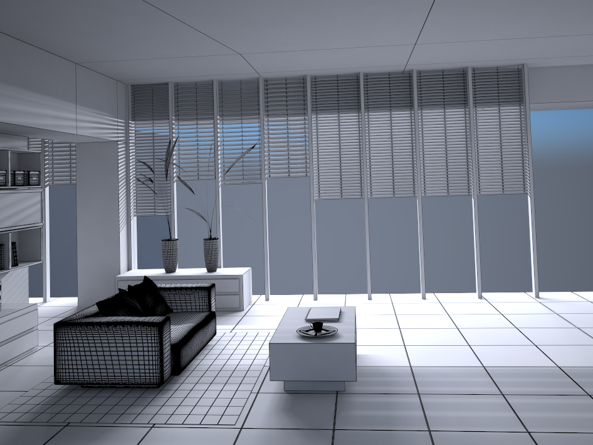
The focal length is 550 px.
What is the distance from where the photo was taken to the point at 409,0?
437cm

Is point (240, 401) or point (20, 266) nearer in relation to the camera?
point (240, 401)

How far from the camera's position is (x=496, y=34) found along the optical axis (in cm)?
555

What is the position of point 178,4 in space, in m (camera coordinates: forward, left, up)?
(4.29, 0.95, 1.75)

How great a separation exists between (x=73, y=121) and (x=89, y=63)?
2.33 ft

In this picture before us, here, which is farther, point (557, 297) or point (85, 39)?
point (557, 297)

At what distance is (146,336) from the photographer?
439 centimetres

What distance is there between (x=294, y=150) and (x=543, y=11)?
372 centimetres

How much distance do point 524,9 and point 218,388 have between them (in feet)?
13.5

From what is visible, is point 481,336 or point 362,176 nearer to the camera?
point 481,336

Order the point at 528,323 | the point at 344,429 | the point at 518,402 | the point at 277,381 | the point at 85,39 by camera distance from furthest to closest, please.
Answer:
the point at 528,323 > the point at 85,39 > the point at 277,381 > the point at 518,402 > the point at 344,429

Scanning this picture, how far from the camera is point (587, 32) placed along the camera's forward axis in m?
5.56

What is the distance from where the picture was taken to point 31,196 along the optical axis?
6.03 m

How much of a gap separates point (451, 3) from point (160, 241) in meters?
16.6

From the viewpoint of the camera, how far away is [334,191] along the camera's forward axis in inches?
299

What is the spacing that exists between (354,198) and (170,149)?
8.42 feet

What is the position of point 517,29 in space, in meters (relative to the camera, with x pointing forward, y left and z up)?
(5.35, -2.22, 1.93)

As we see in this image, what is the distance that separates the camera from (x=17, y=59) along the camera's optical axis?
519 centimetres

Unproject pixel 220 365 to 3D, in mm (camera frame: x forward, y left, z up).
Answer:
(5049, 664, -1244)

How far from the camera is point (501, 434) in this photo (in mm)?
3581

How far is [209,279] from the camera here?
23.3 ft

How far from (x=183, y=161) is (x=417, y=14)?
4.17 meters

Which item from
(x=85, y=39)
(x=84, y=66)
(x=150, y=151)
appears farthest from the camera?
(x=150, y=151)
